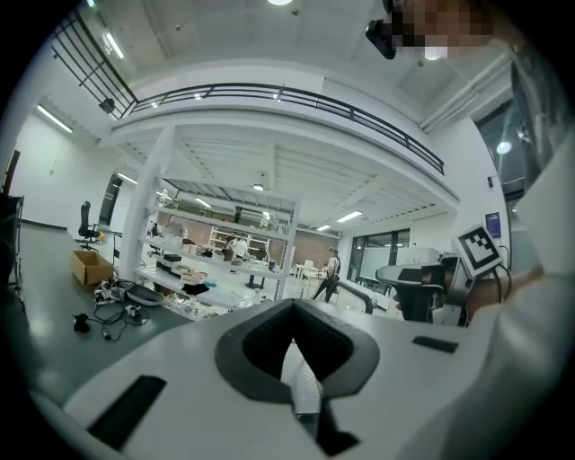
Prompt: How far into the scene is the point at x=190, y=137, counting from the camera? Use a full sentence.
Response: The point at x=190, y=137 has a depth from the camera of 1.88 m.

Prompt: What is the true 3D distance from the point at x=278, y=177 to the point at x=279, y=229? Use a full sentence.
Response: Measured in 3D, the distance from the point at x=278, y=177 to the point at x=279, y=229 is 2.00 m.

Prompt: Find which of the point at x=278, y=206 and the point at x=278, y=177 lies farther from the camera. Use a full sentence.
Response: Comparing the point at x=278, y=177 and the point at x=278, y=206, the more distant object is the point at x=278, y=177.

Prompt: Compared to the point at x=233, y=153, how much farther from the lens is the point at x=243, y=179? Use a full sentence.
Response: Relative to the point at x=233, y=153, the point at x=243, y=179 is further back by 1.00 m.

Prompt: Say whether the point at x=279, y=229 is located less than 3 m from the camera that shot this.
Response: yep

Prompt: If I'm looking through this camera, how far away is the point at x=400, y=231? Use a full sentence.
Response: In camera coordinates, the point at x=400, y=231 has a depth of 3.66 m.

